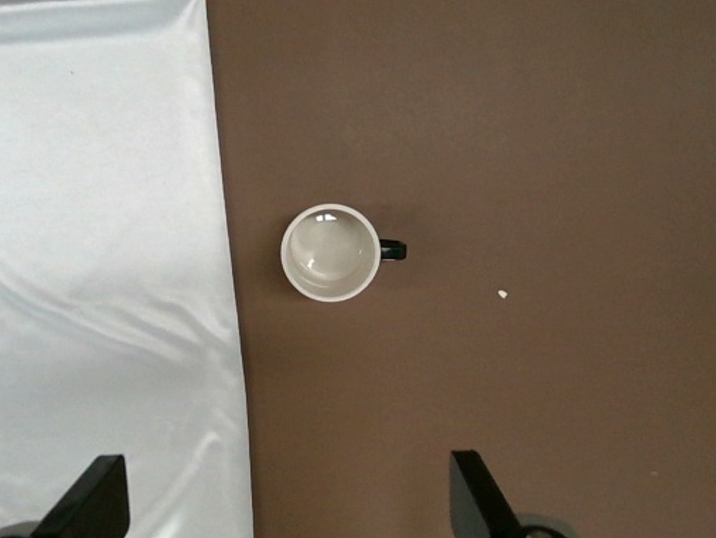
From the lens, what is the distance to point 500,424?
2.142ft

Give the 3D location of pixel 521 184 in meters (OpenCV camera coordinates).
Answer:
(0.179, -0.093, 0.611)

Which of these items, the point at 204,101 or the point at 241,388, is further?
the point at 241,388

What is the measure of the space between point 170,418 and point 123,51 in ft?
1.335

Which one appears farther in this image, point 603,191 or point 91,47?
point 603,191

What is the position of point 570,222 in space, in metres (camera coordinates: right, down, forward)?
(0.236, -0.051, 0.622)

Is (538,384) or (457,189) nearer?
(457,189)

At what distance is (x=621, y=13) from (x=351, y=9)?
28.8cm

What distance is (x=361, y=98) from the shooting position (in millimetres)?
584

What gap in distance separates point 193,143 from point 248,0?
6.28 inches

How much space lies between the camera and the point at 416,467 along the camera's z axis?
0.654 m

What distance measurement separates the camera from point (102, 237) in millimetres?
585

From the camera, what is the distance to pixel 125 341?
604 mm

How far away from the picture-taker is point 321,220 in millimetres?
594

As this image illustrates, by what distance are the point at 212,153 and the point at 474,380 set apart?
0.390 m

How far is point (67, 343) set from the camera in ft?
1.965

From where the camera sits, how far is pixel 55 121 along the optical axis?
0.562 metres

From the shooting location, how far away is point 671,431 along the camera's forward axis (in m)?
0.670

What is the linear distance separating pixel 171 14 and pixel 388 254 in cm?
33.6

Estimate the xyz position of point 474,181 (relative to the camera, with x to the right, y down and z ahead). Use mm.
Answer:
(127, -96, 607)

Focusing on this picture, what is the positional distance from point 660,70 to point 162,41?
53.4 cm
